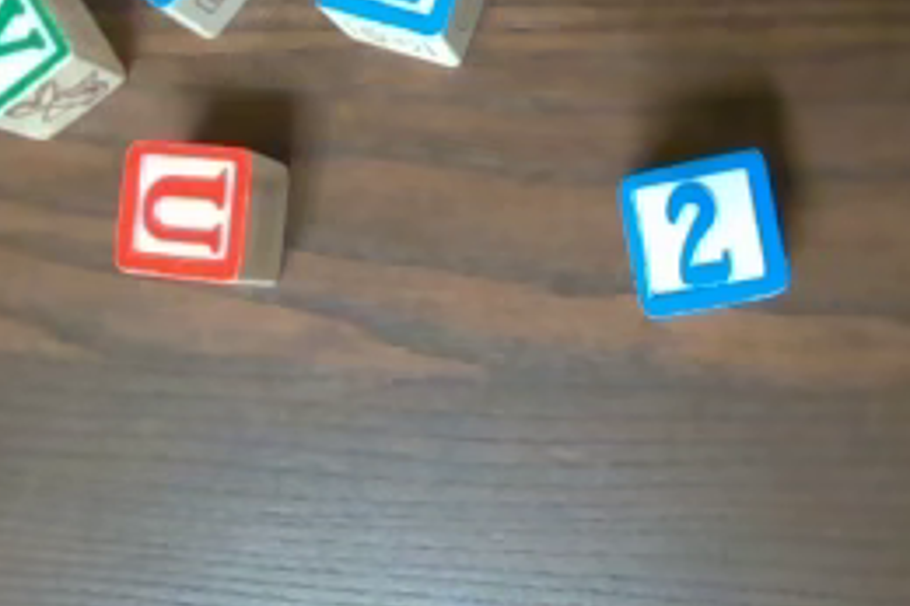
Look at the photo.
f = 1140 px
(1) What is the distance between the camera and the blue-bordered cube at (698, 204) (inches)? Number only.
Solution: 9.1
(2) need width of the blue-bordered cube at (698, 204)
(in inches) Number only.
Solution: 1.1
